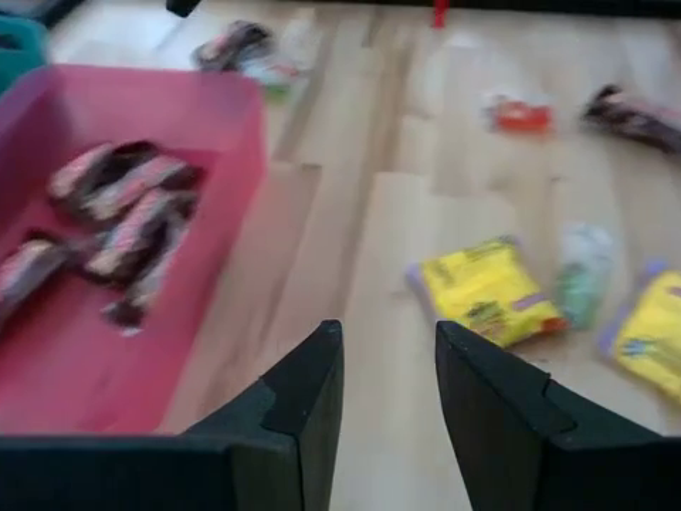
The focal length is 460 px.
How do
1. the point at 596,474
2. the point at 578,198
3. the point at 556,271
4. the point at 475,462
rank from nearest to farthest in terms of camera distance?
the point at 596,474
the point at 475,462
the point at 556,271
the point at 578,198

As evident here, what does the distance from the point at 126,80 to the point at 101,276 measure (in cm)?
16.1

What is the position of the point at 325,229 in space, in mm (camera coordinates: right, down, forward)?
(-11, -19, 329)

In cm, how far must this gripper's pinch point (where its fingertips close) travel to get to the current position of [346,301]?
18.2

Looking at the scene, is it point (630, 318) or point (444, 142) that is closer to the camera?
point (630, 318)

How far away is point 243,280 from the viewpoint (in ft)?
1.002

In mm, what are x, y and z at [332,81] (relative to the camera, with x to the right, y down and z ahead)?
(-8, -167, 443)

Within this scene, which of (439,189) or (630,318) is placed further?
(439,189)

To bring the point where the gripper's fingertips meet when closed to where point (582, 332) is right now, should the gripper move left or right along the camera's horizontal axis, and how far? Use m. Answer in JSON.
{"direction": "right", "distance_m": 0.132}

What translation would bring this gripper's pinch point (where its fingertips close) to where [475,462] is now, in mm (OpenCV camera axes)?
(12, 16, -29)

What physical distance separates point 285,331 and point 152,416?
86mm

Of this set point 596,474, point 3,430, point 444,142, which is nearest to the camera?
point 596,474

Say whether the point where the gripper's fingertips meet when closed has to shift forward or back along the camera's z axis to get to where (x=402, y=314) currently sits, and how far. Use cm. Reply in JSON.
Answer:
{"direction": "forward", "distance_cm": 17.4}

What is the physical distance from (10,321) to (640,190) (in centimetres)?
44.5

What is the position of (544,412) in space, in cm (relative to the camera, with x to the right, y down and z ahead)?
(2.8, 2.2, 6.3)

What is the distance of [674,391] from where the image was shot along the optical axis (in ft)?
0.771

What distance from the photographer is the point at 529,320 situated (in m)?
0.254

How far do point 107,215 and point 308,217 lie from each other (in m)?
0.139

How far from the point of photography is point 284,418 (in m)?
0.061

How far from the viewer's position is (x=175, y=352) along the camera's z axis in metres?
0.253

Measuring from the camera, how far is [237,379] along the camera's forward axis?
0.263 m

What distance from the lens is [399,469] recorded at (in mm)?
229

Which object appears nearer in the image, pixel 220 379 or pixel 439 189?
pixel 220 379

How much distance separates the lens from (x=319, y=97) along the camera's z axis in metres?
0.428

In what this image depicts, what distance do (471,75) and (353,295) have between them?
0.888 ft

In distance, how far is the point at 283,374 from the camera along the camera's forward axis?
7.6 cm

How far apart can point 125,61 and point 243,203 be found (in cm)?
27.5
